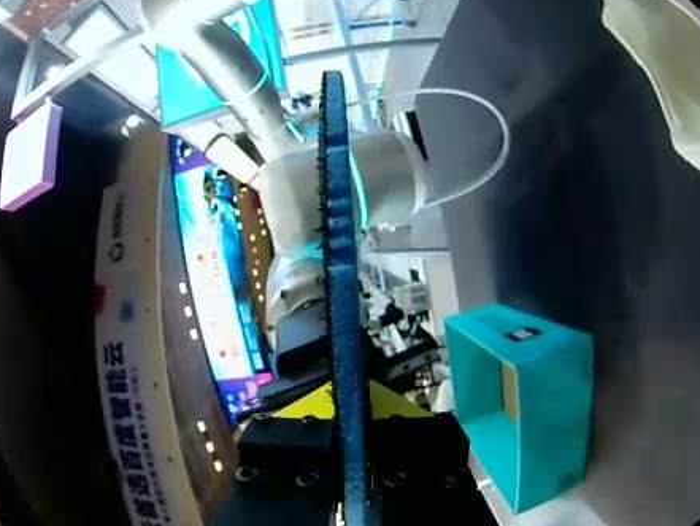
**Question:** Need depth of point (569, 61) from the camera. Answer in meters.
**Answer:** 0.30

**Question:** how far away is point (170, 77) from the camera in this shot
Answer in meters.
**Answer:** 1.34

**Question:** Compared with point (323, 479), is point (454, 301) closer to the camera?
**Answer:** No

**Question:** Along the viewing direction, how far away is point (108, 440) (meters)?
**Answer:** 3.64

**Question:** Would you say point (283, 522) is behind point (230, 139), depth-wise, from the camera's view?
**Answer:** No

